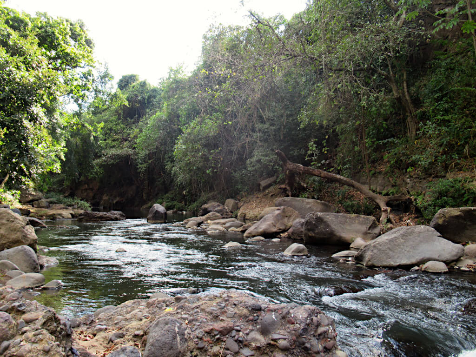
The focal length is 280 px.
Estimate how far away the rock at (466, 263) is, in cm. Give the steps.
Opposite edges: (456, 263), (475, 260)
Real size ≈ 34.5 cm
Apparent size = √((475 − 456)² + (263 − 260)²) = 19 px
Distance = focal length × real size / apparent size = 280 × 34.5 / 19 = 508.4 cm
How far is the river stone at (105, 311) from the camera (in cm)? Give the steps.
Opposite edges: (93, 314), (115, 306)
Real size ≈ 26.0 cm
Apparent size = √((115 − 93)² + (314 − 306)²) = 23 px
Distance = focal length × real size / apparent size = 280 × 26.0 / 23 = 316.5 cm
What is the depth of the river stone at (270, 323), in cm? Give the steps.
Opposite edges: (269, 312), (269, 334)
Real size ≈ 18.3 cm
Apparent size = 334 − 312 = 22 px
Distance = focal length × real size / apparent size = 280 × 18.3 / 22 = 232.9 cm
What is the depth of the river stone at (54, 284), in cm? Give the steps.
Opposite edges: (42, 286), (64, 284)
Real size ≈ 31.1 cm
Apparent size = √((64 − 42)² + (286 − 284)²) = 22 px
Distance = focal length × real size / apparent size = 280 × 31.1 / 22 = 395.8 cm
